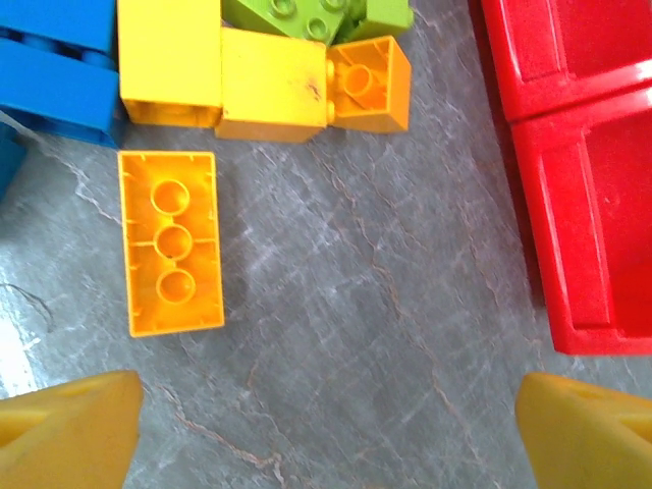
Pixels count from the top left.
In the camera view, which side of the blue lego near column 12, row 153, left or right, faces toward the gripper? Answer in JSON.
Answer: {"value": "right"}
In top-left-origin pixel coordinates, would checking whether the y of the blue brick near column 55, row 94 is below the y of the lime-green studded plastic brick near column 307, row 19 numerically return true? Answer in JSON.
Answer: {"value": "no"}
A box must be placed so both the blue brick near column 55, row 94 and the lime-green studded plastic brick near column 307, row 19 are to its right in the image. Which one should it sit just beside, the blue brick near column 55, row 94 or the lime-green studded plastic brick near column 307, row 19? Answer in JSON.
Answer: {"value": "the blue brick"}
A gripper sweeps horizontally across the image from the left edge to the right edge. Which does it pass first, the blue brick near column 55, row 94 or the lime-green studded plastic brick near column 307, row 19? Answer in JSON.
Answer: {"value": "the blue brick"}
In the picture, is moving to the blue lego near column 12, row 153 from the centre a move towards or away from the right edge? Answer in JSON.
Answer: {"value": "away from"}
